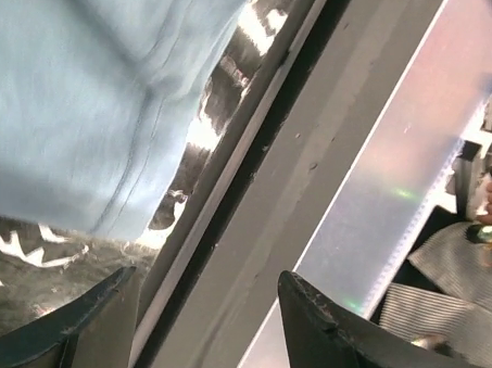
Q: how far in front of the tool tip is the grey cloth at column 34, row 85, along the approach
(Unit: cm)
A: 3.3 centimetres.
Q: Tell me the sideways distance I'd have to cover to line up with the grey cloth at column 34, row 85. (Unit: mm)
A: Left by 53 millimetres.
